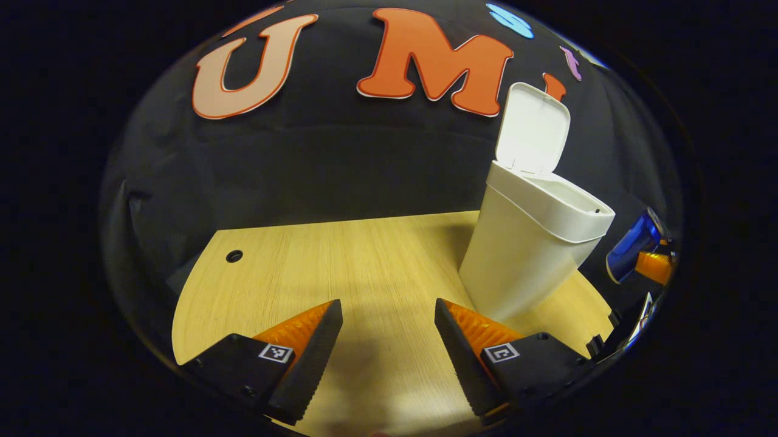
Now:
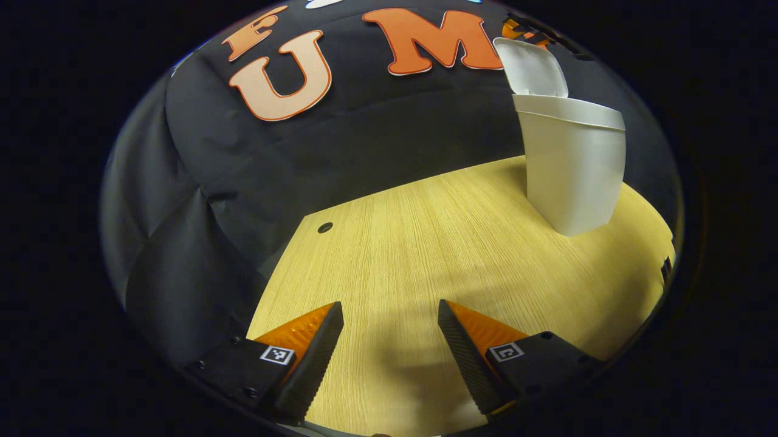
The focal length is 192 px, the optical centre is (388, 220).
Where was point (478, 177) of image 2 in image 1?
[411, 233]
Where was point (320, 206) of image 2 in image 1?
[234, 224]
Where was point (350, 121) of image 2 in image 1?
[286, 139]
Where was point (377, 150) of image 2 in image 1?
[305, 181]
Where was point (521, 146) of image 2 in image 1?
[470, 203]
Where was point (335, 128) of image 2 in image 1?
[268, 144]
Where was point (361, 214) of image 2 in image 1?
[272, 249]
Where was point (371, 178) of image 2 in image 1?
[291, 209]
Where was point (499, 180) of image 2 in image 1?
[434, 242]
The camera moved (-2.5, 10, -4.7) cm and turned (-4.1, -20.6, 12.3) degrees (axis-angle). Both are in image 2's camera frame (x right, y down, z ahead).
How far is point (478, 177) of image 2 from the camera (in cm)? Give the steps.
Match in image 1: (411, 233)
Lens distortion: too large to triangulate
Estimated depth: about 45.0 cm
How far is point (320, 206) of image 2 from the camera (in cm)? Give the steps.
Match in image 1: (234, 224)
Lens distortion: too large to triangulate
Estimated depth: about 54.4 cm
